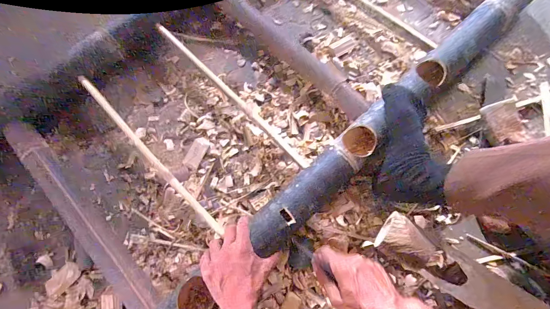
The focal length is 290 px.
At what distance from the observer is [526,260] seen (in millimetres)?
507

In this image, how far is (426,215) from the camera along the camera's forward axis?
1.813ft

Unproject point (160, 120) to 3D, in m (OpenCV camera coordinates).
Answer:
(-0.245, -0.073, 0.631)

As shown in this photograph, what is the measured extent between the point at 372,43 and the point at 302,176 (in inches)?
14.81

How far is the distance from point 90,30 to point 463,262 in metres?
0.84

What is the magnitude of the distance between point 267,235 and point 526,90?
0.63m

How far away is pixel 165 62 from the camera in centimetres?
67.5

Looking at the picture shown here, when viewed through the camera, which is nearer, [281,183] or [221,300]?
[221,300]

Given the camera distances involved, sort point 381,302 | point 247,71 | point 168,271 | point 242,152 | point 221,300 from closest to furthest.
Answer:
point 381,302 < point 221,300 < point 168,271 < point 242,152 < point 247,71

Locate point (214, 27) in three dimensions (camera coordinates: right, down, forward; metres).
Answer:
(-0.141, -0.299, 0.688)

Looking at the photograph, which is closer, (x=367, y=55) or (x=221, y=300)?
(x=221, y=300)

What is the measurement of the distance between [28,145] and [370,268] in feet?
2.12

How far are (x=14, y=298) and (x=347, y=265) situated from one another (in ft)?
1.98

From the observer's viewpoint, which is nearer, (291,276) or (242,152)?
(291,276)

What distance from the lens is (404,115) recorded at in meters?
0.53

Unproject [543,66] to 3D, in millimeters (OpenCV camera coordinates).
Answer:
(588, -194, 644)

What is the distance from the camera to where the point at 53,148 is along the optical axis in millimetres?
581

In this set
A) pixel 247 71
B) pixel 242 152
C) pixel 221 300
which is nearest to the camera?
pixel 221 300

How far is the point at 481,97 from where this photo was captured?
2.078ft

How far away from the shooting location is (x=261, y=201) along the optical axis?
22.55 inches

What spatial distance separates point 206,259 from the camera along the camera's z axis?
47.2cm

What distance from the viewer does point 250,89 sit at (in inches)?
25.54

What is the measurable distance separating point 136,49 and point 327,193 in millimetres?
525
